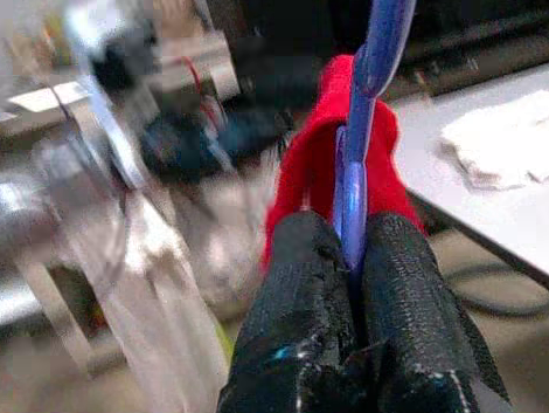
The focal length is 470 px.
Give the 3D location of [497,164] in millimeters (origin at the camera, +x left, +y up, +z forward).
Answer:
(-264, 50, 536)

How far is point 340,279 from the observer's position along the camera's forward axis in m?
0.070

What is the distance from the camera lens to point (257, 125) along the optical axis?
266 mm

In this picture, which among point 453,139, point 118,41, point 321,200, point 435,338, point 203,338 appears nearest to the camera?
point 435,338

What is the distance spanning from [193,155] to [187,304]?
584mm

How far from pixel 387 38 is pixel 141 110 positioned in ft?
0.734

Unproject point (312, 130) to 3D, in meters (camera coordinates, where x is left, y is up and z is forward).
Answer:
(-0.010, 0.019, 0.118)

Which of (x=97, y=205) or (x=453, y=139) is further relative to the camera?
(x=453, y=139)

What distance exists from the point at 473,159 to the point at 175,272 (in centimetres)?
49.9

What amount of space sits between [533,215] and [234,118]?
345 mm

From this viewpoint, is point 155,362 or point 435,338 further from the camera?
point 155,362

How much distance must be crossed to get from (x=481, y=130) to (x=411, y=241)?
0.634 metres

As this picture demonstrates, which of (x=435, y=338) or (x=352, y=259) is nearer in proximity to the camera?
(x=435, y=338)

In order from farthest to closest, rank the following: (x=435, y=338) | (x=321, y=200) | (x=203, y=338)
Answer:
(x=203, y=338), (x=321, y=200), (x=435, y=338)

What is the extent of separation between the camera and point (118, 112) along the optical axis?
273 millimetres

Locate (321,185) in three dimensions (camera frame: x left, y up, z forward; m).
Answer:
(-0.013, 0.006, 0.126)

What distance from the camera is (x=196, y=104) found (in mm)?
266

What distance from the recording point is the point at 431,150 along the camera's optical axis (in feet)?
2.174

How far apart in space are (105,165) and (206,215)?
1.838 ft

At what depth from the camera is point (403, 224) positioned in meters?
0.084

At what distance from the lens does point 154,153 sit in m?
0.274

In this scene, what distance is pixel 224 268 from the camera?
89.5 centimetres

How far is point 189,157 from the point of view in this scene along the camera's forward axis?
0.880 feet
